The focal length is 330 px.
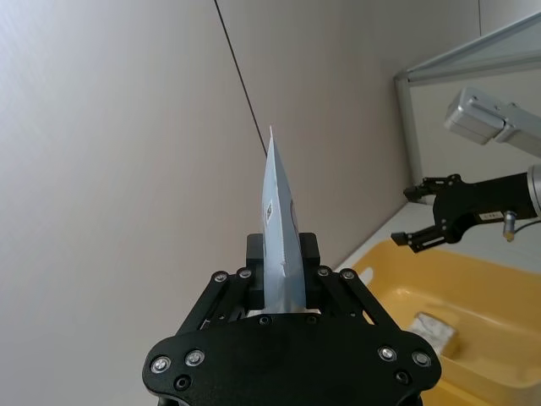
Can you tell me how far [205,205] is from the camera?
55.8 centimetres

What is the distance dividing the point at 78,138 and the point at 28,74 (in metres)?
0.09

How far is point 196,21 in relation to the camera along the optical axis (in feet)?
1.62

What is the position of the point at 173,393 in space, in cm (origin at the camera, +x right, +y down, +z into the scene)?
(-2.8, 5.5, 9.6)

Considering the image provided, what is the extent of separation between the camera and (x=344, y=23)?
0.68 m

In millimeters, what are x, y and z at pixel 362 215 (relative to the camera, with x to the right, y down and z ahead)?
(230, 28, 828)

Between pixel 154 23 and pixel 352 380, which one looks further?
pixel 154 23

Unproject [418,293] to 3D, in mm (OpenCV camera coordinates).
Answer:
(285, 172, 633)

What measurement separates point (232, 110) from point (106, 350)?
1.373 ft

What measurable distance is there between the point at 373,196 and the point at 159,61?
0.59 metres

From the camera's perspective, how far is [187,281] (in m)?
0.56

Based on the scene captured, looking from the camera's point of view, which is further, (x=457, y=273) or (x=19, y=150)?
(x=457, y=273)

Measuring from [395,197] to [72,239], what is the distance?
0.77 metres

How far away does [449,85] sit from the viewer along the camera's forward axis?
72.0cm

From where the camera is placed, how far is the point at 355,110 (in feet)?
2.44

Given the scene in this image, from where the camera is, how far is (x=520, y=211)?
1.063 ft

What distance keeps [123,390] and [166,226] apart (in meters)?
0.26

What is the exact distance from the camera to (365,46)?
2.391 ft

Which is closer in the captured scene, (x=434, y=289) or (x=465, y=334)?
(x=465, y=334)

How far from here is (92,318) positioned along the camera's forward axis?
1.521 feet

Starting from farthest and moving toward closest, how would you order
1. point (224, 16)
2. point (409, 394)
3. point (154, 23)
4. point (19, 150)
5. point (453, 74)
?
point (453, 74), point (224, 16), point (154, 23), point (19, 150), point (409, 394)

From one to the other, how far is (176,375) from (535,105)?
2.547ft

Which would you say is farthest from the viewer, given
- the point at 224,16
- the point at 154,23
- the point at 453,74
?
the point at 453,74
